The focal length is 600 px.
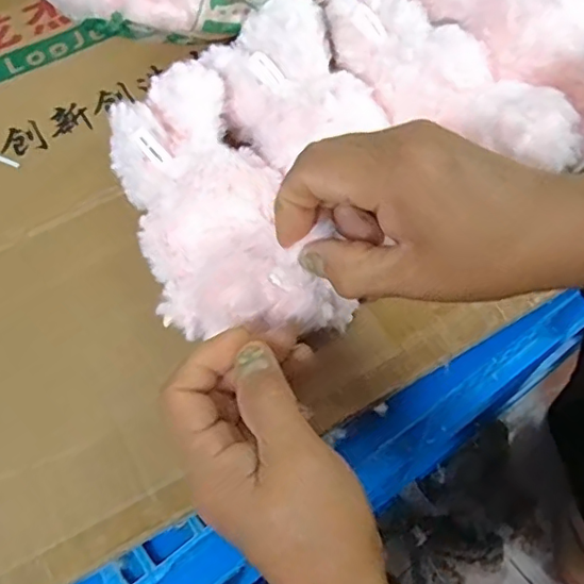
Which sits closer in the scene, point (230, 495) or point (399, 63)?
point (230, 495)

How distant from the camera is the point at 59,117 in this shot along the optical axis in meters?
0.476

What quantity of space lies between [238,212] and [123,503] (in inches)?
6.98

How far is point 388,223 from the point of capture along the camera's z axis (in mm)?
247

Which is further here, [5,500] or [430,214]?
[5,500]

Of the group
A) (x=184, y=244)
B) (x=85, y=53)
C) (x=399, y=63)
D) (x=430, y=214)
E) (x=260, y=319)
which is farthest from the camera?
(x=85, y=53)

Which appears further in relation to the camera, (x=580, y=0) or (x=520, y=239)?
(x=580, y=0)

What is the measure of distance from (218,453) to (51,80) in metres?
0.379

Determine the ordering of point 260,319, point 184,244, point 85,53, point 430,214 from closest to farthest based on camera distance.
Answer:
point 430,214, point 260,319, point 184,244, point 85,53

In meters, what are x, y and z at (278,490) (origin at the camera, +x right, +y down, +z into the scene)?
(-0.006, 0.081, 0.245)

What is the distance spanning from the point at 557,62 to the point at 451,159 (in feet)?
0.700

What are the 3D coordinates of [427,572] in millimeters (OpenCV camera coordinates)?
(179, 373, 805)

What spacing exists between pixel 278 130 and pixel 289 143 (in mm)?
16

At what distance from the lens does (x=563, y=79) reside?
1.293ft

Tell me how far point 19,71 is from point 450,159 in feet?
1.349

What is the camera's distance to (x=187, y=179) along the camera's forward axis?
0.363 m

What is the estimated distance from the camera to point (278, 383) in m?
0.266

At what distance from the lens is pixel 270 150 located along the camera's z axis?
0.389m

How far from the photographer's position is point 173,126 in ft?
1.348

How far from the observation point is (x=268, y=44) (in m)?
0.423

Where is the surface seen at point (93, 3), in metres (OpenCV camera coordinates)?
(-0.156, -0.226, 0.471)

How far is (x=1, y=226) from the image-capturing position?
1.411 ft

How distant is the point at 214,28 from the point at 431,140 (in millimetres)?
297
